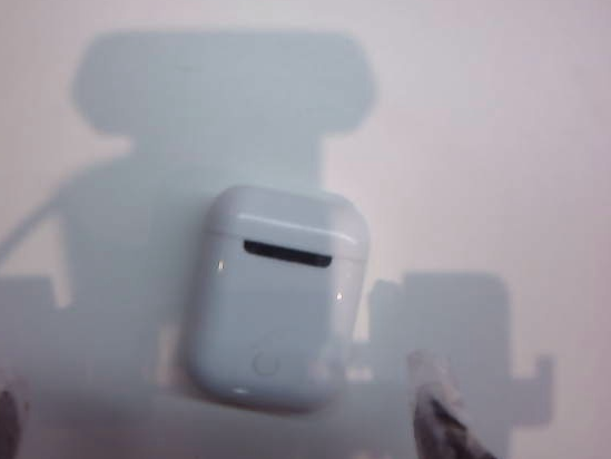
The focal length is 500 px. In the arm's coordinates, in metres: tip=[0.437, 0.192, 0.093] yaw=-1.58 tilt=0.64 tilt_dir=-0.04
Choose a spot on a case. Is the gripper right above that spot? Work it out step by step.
Case: pixel (277, 295)
Spot straight below the gripper: (223, 368)
Gap right in the picture ≈ 0.013 m
Gap up in the picture ≈ 0.018 m
Picture right, in the arm's axes = (cos(yaw), sin(yaw)) = (cos(-1.58), sin(-1.58)) = (-0.009, -1.000)
Picture up, in the arm's axes = (-sin(yaw), cos(yaw)) = (1.000, -0.009)
Move = gap right × picture right + gap up × picture up = 0.013 × (-0.009, -1.000) + 0.018 × (1.000, -0.009) = (0.018, -0.013) m
New position = tip + move = (0.437, 0.192) + (0.018, -0.013) = (0.455, 0.179) m
Distance to move = √(0.018² + (-0.013)²) = 0.022 m
Lined up (within 0.02 m)? 0.022 ≥ 0.02, so no
